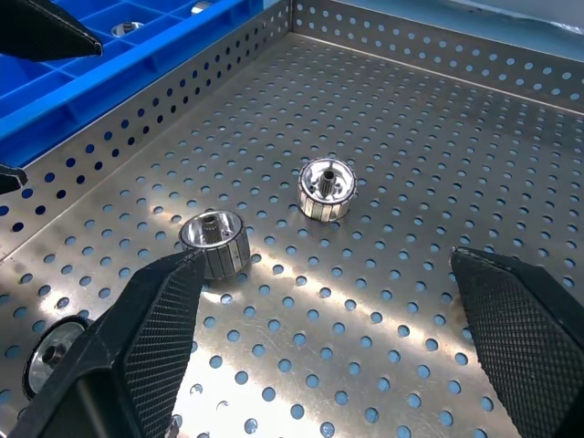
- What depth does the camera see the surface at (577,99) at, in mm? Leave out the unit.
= 365
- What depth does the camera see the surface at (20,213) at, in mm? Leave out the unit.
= 230
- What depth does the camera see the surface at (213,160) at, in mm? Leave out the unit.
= 303
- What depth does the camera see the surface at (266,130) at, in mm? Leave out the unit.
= 336
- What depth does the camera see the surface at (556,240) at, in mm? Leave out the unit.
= 265
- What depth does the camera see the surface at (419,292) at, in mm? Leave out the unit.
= 234
